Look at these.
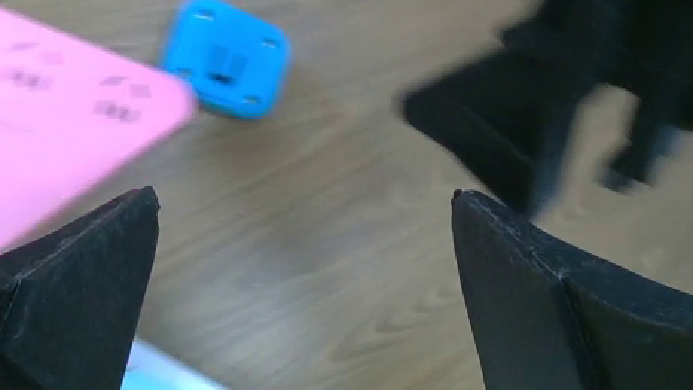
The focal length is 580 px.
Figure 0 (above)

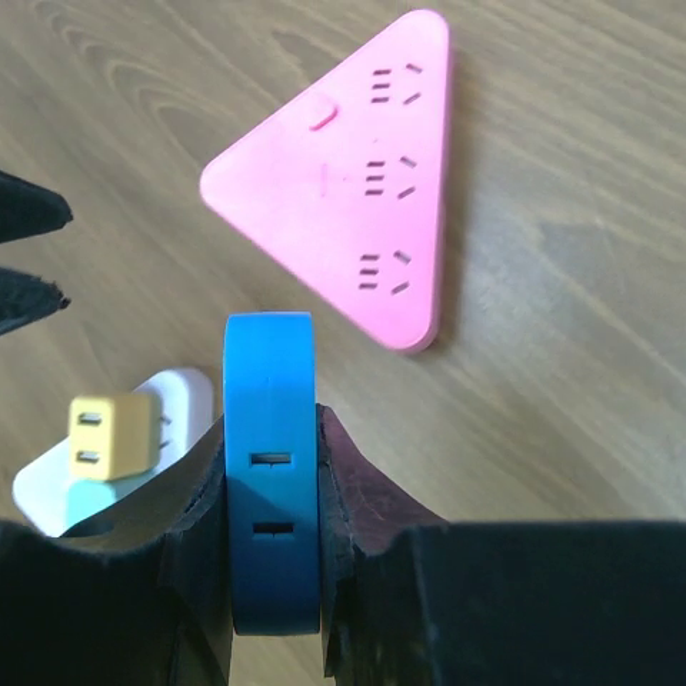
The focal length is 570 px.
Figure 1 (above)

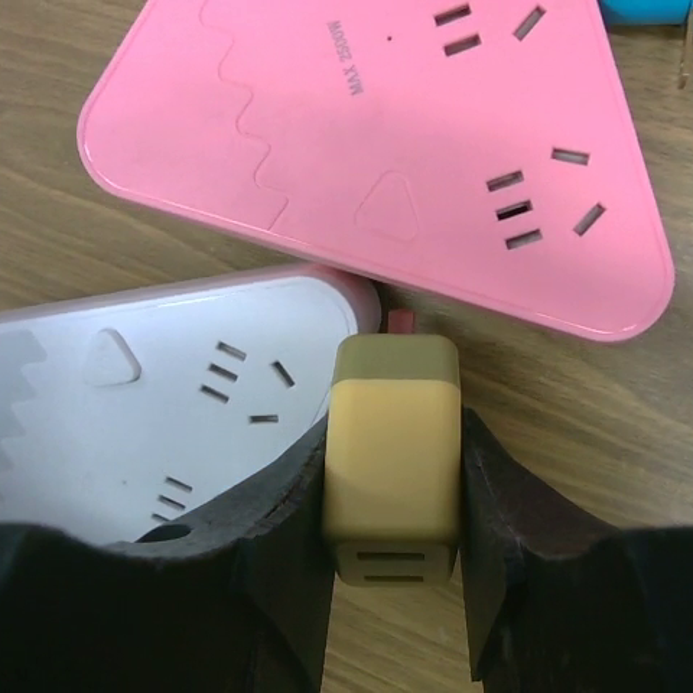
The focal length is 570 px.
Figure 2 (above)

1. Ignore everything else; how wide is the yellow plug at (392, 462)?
The yellow plug at (392, 462): about 26 millimetres.
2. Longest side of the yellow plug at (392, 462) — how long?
52 millimetres, roughly.
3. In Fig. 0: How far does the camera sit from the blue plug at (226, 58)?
The camera is 321 millimetres from the blue plug at (226, 58).
